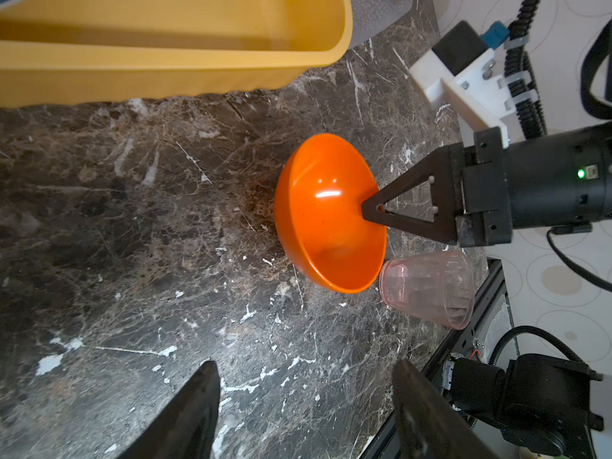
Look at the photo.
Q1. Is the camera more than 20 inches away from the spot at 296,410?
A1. No.

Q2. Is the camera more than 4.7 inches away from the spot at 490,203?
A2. Yes.

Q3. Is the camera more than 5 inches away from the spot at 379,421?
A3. Yes.

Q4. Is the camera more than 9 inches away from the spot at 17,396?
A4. No.

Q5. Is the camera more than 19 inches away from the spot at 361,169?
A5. No.

